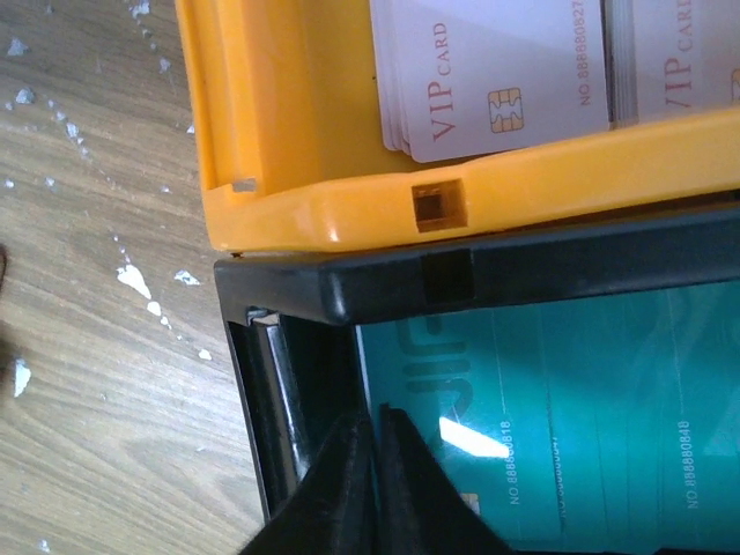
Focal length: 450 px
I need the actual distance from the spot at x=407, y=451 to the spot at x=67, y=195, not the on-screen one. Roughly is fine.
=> They're about 14 centimeters apart.
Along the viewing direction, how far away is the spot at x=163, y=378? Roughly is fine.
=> Approximately 16 centimeters.
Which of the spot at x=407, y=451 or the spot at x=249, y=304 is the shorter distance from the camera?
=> The spot at x=407, y=451.
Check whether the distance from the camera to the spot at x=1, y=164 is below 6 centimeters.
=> no
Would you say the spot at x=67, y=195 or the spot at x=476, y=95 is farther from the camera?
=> The spot at x=67, y=195.
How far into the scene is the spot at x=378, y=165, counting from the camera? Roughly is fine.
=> Its depth is about 13 centimeters.
